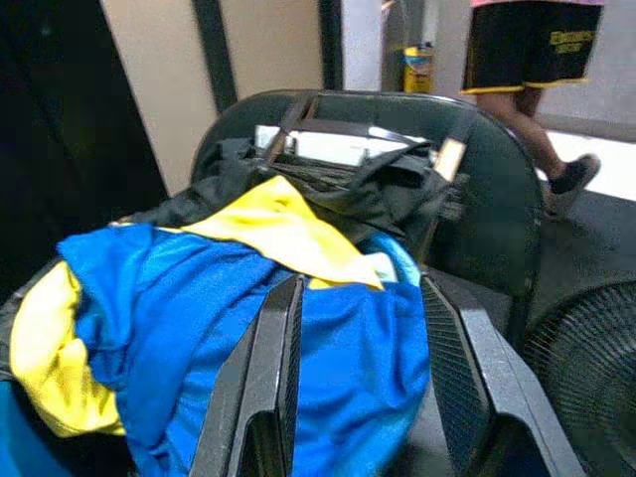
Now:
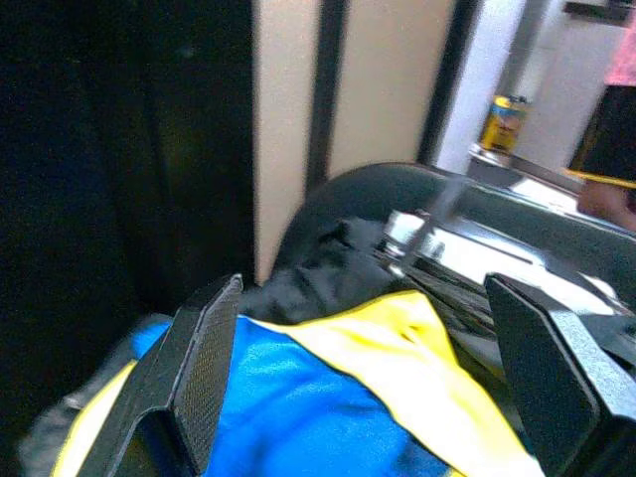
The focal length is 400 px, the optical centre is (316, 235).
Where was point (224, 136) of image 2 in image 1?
[106, 98]
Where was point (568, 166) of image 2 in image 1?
[463, 87]
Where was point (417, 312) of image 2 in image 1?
[278, 190]
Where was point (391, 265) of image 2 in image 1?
[257, 165]
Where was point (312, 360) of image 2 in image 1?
[203, 240]
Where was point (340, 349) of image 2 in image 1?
[224, 228]
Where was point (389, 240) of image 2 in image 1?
[256, 148]
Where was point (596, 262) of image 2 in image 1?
[411, 124]
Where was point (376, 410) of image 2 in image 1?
[249, 254]
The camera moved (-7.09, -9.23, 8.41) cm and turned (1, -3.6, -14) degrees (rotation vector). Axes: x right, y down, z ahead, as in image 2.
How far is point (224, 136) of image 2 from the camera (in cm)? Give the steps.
Same point in image 1: (106, 98)
Lens distortion: small
Without the rotation = (106, 98) rotated by (-1, 3.6, 14) degrees = (175, 67)
Disparity in y = 67 - 136 = -69 px
Pixels from centre = 67 - 235 = -168 px
Depth = (focal length * move down - pixels from centre * move ahead) / disparity = (400 * (-9.23) - (-168) * 8.41) / (-69) = (-3692 - (-1412.88)) / (-69) = -2279.12 / (-69) = 33.0 cm
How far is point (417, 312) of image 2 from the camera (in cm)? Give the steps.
Same point in image 1: (278, 190)
Lens distortion: small
Without the rotation = (278, 190) rotated by (-1, 3.6, 14) degrees = (314, 192)
Disparity in y = 192 - 312 = -120 px
Pixels from centre = 192 - 235 = -43 px
Depth = (focal length * move down - pixels from centre * move ahead) / disparity = (400 * (-9.23) - (-43) * 8.41) / (-120) = (-3692 - (-361.63)) / (-120) = -3330.37 / (-120) = 27.8 cm
